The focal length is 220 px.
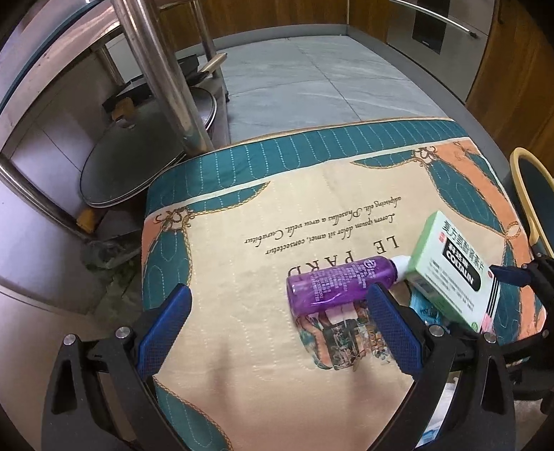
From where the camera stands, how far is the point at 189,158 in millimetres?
257

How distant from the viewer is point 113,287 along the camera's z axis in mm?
342

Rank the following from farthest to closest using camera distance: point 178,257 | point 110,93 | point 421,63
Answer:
point 421,63 → point 110,93 → point 178,257

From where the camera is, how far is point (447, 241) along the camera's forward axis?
0.15m

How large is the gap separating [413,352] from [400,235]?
0.16m

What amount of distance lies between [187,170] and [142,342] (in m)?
0.21

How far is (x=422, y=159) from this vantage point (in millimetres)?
228

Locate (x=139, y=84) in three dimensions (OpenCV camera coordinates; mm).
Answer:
(-448, -457, 497)

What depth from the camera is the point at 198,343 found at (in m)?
0.17

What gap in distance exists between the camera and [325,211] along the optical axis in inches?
8.35

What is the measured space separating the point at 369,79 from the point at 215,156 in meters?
0.86

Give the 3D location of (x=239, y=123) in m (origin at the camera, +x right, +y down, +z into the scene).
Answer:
(-0.120, -0.323, 0.640)

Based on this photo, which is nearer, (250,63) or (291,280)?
(291,280)

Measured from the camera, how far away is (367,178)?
0.22m

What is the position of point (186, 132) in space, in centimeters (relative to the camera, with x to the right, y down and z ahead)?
(-10.5, -10.7, 22.3)

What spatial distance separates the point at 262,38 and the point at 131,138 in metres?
1.28

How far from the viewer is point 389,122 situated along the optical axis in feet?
0.85

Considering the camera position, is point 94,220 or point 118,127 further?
point 118,127

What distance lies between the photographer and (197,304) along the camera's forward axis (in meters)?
0.18

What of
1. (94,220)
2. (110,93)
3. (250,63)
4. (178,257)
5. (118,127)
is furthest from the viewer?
(250,63)

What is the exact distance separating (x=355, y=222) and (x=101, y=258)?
446mm

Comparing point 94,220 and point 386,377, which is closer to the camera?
point 386,377
